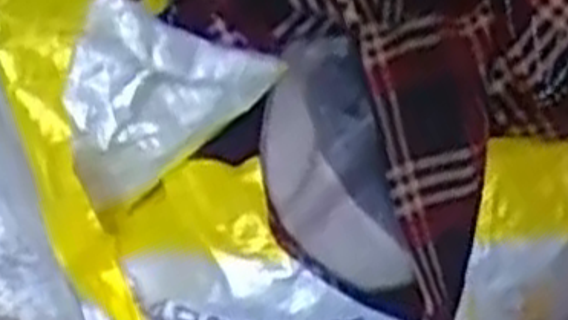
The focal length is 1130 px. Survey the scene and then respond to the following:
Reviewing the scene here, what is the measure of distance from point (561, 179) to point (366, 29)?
0.12 meters

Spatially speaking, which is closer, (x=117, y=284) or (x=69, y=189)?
(x=69, y=189)

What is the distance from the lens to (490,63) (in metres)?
0.49

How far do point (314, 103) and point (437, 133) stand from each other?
0.06 m

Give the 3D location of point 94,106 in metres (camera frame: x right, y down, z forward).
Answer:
(-0.079, -0.022, 0.478)

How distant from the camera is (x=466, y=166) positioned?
48.4 cm

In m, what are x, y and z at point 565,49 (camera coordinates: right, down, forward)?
(0.122, -0.048, 0.484)

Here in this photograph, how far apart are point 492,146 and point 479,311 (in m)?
0.08

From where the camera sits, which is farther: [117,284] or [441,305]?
[117,284]

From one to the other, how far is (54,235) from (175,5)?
11.5cm

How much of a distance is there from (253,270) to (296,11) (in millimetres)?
121

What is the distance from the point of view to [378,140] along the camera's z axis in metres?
0.49

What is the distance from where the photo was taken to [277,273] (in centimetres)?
50.9

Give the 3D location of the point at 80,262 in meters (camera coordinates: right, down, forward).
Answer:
(-0.091, 0.046, 0.518)

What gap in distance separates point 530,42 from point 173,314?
0.677ft

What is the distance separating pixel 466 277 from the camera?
0.52 metres

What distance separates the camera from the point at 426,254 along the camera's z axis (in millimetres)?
488

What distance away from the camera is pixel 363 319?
1.700 ft

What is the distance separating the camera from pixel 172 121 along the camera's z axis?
1.646 ft

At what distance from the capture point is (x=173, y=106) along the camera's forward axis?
498mm
